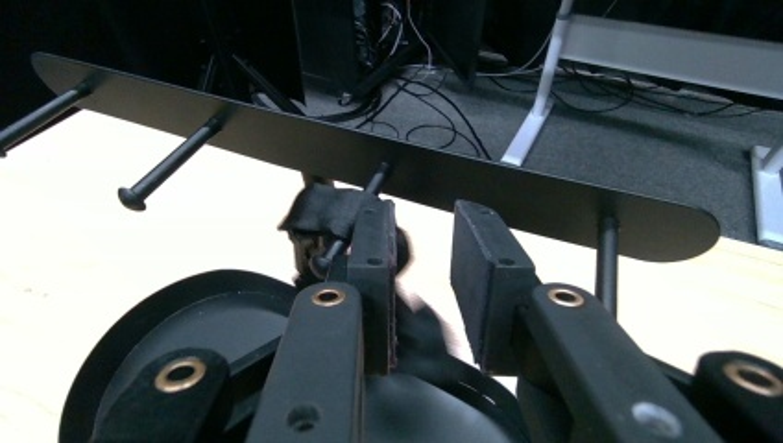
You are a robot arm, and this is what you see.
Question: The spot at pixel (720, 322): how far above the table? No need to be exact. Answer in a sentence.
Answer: The spot at pixel (720, 322) is 0mm above the table.

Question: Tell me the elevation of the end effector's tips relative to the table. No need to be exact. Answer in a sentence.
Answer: To bring its tips level with the table, the hand must descend 176mm.

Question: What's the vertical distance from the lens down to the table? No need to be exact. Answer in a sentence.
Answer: The camera is 263mm above the table.

